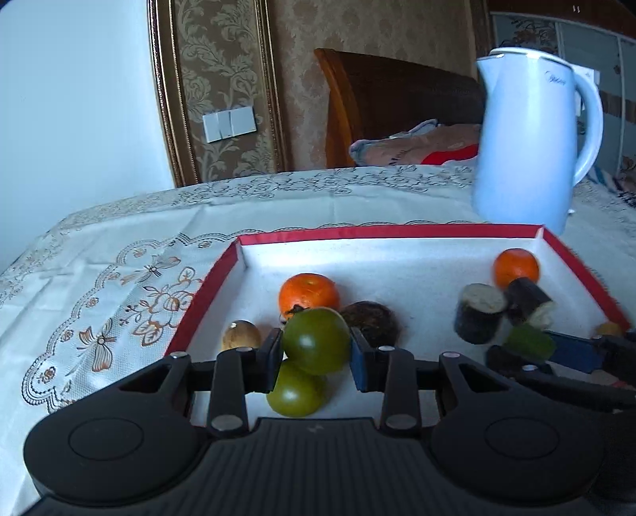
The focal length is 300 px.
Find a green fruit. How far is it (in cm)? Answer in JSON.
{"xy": [316, 341], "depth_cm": 12.8}
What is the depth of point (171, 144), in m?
0.736
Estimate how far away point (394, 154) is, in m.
0.957
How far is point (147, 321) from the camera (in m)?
0.231
